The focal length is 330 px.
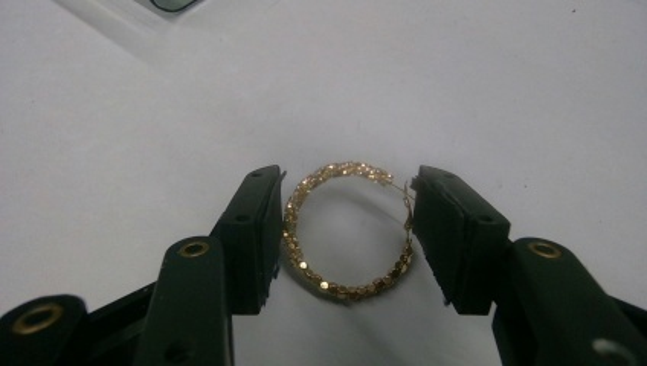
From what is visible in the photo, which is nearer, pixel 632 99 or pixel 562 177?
pixel 562 177

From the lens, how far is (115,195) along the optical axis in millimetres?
119

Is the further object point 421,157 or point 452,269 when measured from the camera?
point 421,157

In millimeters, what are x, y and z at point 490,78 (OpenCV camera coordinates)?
(79, -50, 155)

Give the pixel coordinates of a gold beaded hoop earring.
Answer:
[336, 287]

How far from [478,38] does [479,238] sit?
13.6 cm

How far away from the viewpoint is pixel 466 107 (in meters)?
0.15

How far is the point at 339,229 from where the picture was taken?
0.12 metres

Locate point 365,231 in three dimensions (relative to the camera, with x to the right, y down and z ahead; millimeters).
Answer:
(15, 17, 117)

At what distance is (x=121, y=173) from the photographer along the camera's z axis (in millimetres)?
124

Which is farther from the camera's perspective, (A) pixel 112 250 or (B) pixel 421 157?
(B) pixel 421 157

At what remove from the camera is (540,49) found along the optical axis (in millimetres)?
166

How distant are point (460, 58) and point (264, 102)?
0.10 metres

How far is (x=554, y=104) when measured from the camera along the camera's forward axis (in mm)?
149

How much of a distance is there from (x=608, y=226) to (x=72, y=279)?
7.43 inches

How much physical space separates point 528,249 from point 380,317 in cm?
5.3

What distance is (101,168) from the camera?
124mm

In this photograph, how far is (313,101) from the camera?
0.14 meters
